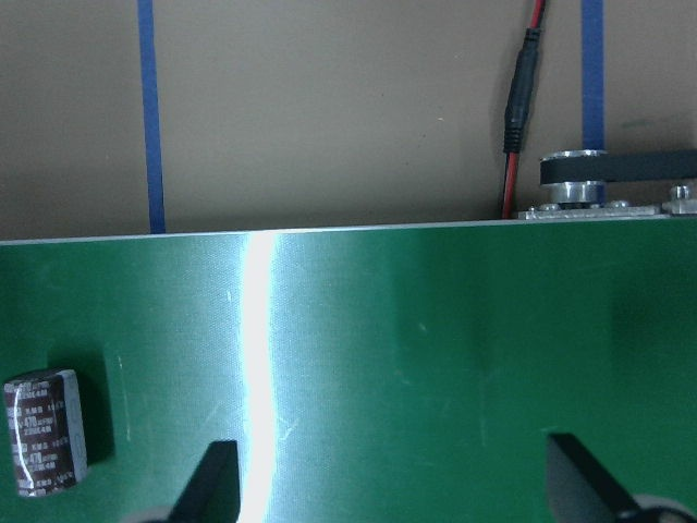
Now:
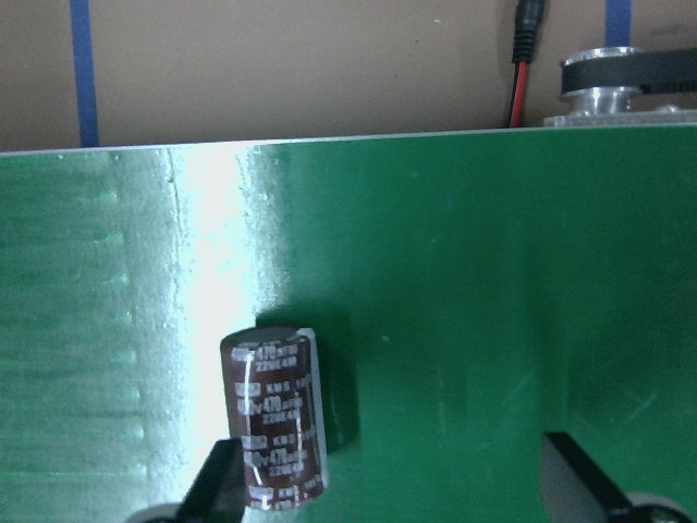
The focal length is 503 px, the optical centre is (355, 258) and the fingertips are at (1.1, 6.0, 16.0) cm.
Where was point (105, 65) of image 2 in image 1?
[170, 158]
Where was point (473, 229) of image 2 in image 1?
[456, 301]
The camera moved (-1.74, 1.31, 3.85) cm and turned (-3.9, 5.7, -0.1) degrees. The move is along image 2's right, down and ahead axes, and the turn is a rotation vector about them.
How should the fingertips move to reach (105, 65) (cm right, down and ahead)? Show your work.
Same point in image 1: (170, 158)
Lens distortion: small
With the camera's turn undone = (170, 158) rotated by (3.9, -5.7, 0.1) degrees = (107, 116)
Disparity in y = 116 − 65 = 51 px
Pixels from centre = 116 − 258 = -142 px
Depth = (focal length × move down − pixels from centre × move ahead) / disparity = (503 × 1.31 − (-142) × 3.85) / 51 = (658.93 − (-546.7)) / 51 = 1205.63 / 51 = 23.6 cm
Right of the camera = (x − centre x) × depth / focal length = (105 − 355) × 23.6 / 503 = -11.7 cm
Down from the camera = (y − centre y) × depth / focal length = (65 − 258) × 23.6 / 503 = -9.1 cm
From the fingertips = (right, down, depth) − fingertips = (-11.7, -9.1, 23.6) − (1.1, 6.0, 16.0) = (-12.8, -15.1, 7.6) cm
Between the fingers? no
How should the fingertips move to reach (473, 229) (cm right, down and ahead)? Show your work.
Same point in image 1: (456, 301)
Lens distortion: small
With the camera's turn undone = (456, 301) rotated by (3.9, -5.7, 0.1) degrees = (404, 266)
Disparity in x = 404 − 473 = -69 px
Pixels from centre = 404 − 355 = 49 px
Depth = (focal length × move right − pixels from centre × move ahead) / disparity = (503 × (-1.74) − 49 × 3.85) / (-69) = (-875.22 − 188.65) / (-69) = -1063.87 / (-69) = 15.4 cm
Right of the camera = (x − centre x) × depth / focal length = (473 − 355) × 15.4 / 503 = 3.6 cm
Down from the camera = (y − centre y) × depth / focal length = (229 − 258) × 15.4 / 503 = -0.9 cm
From the fingertips = (right, down, depth) − fingertips = (3.6, -0.9, 15.4) − (1.1, 6.0, 16.0) = (2.5, -6.9, -0.6) cm
Between the fingers? no
